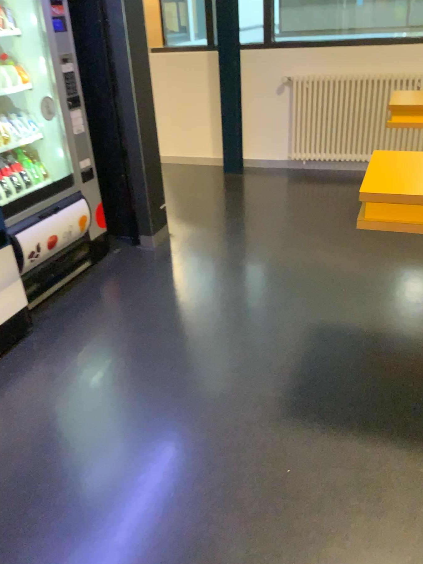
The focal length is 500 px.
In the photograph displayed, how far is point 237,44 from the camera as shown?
447cm

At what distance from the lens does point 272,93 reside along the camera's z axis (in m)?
4.60

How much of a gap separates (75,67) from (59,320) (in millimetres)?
1431

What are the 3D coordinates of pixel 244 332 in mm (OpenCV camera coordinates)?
(161, 248, 2454)

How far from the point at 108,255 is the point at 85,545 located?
82.6 inches

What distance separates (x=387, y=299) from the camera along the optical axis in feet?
8.62

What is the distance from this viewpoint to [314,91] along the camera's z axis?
14.6ft

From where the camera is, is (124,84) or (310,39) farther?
(310,39)

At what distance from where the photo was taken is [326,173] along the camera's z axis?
461cm

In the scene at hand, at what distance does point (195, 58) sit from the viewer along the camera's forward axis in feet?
15.5

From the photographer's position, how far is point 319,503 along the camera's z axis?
1593 mm

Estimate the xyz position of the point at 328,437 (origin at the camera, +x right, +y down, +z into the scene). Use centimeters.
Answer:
(43, 57, 183)

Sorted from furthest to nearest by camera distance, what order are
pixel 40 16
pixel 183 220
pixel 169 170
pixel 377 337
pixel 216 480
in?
pixel 169 170 > pixel 183 220 > pixel 40 16 > pixel 377 337 > pixel 216 480

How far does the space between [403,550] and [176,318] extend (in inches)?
58.4

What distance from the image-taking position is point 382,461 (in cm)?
172

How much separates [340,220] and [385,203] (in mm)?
2157

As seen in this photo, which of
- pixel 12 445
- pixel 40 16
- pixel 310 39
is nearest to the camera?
pixel 12 445

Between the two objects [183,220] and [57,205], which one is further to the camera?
[183,220]

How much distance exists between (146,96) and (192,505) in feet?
7.95

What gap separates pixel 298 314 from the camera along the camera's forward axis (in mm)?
2573

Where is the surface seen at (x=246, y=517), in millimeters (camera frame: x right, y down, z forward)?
(110, 734, 1567)

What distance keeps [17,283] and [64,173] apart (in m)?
0.81

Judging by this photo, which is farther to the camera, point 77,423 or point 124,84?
point 124,84
